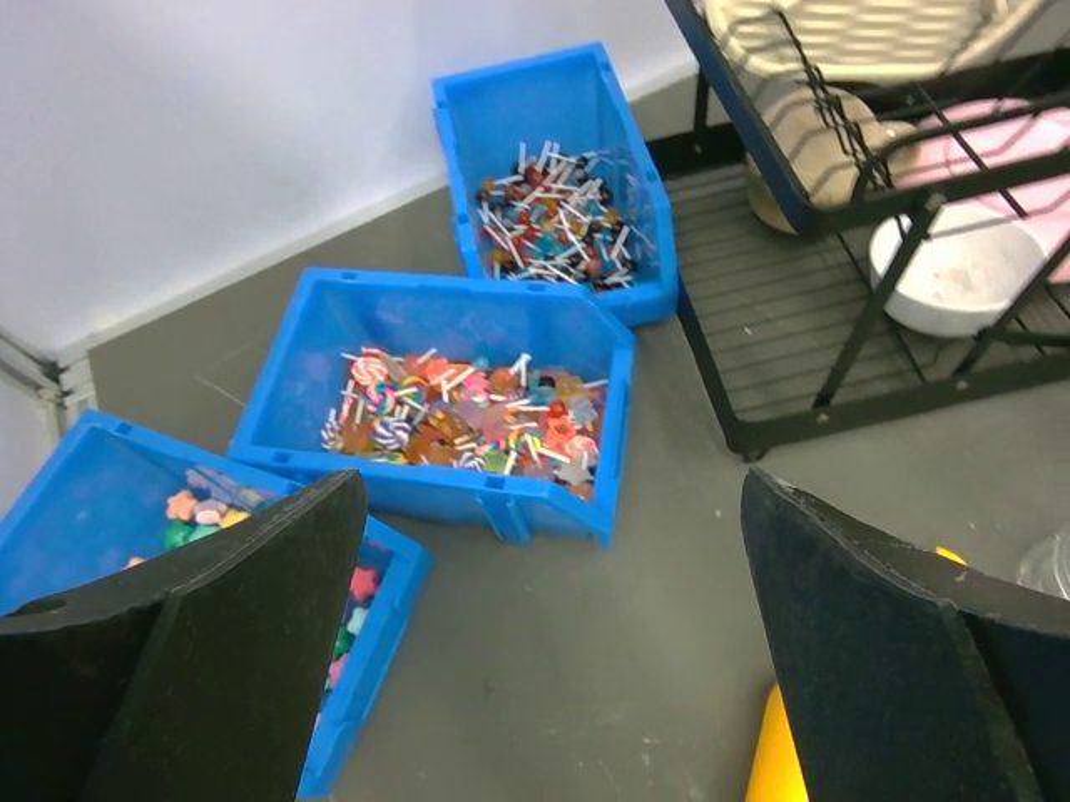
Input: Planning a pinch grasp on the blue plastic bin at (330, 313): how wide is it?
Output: 169 millimetres.
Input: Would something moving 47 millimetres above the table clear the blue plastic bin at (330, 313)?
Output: No.
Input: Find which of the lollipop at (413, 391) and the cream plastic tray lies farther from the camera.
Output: The lollipop.
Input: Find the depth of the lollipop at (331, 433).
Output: 495 millimetres.
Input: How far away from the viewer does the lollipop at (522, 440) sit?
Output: 464 millimetres.
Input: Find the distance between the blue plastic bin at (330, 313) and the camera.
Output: 486 millimetres.
